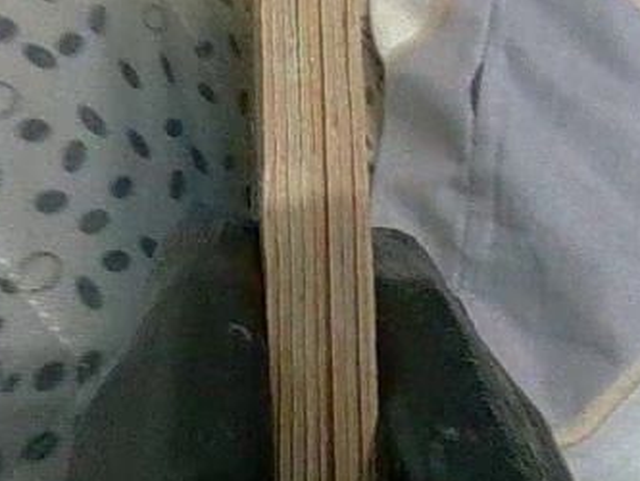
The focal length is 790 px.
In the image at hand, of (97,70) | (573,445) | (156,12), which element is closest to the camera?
(97,70)

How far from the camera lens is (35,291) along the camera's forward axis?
0.429ft

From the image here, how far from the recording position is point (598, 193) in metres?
0.234

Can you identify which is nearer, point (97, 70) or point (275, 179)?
point (275, 179)

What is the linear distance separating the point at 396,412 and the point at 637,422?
0.581ft

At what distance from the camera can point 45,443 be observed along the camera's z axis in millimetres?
127

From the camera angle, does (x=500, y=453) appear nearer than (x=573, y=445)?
Yes

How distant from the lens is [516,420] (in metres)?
0.068

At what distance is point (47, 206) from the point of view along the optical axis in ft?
0.446

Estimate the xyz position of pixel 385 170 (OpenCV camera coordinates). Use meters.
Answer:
(0.021, -0.024, 0.264)

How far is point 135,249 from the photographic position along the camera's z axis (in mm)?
152

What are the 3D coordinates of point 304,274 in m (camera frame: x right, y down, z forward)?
(-0.002, 0.003, 0.071)

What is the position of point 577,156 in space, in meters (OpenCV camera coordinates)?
(0.075, -0.025, 0.238)

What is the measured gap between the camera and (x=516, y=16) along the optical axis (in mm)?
259

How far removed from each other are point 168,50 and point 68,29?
30 millimetres

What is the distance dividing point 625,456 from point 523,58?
0.121 meters

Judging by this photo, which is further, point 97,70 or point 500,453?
point 97,70

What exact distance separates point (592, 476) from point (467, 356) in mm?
173

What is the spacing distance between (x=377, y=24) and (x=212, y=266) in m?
0.215

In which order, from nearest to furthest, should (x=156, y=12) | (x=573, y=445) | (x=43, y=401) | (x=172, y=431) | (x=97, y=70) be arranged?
(x=172, y=431), (x=43, y=401), (x=97, y=70), (x=156, y=12), (x=573, y=445)

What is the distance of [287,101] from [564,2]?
7.96 inches

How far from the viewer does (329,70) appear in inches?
3.07

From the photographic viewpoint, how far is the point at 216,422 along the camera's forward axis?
6.1 centimetres
